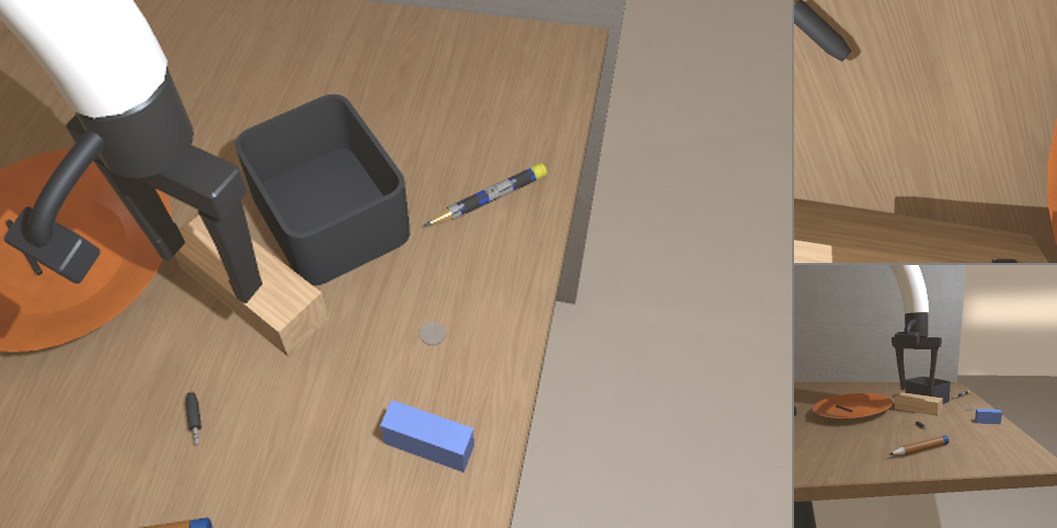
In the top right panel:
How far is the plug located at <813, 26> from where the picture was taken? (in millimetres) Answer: 185 millimetres
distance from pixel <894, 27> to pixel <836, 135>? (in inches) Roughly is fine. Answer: 2 inches
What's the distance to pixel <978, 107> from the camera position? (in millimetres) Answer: 209 millimetres
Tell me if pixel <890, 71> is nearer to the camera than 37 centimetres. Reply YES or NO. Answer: YES
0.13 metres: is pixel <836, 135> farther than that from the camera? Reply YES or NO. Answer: YES
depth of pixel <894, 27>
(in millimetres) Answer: 197 millimetres
